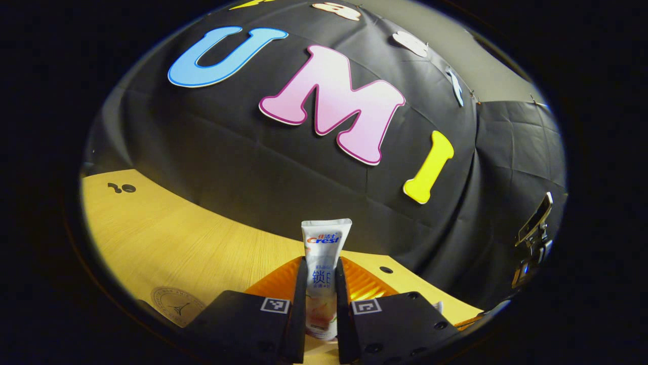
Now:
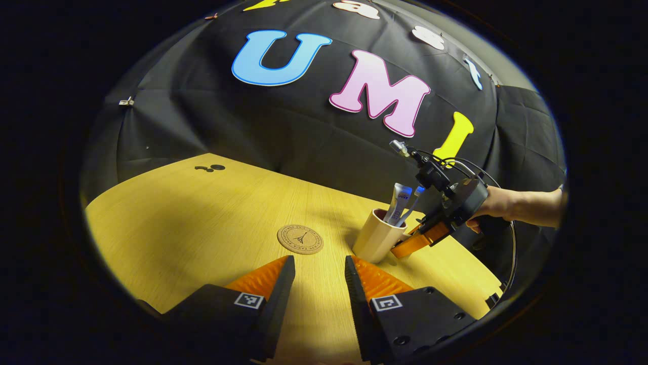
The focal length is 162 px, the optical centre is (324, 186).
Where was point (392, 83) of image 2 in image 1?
[354, 87]
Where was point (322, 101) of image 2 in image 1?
[250, 107]
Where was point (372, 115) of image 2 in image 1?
[321, 131]
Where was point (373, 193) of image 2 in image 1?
hidden
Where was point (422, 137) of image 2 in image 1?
[391, 165]
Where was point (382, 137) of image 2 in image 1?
[335, 164]
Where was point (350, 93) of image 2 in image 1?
[291, 97]
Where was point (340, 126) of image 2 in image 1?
[270, 145]
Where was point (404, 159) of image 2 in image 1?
[365, 196]
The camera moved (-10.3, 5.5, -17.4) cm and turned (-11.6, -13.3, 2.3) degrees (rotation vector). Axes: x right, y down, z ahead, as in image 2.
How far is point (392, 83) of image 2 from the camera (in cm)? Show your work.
Match in image 1: (354, 87)
Lens distortion: too large to triangulate
Depth by eye ≈ 44.8 cm
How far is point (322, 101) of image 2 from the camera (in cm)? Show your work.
Match in image 1: (250, 107)
Lens distortion: too large to triangulate
Depth by eye ≈ 47.1 cm
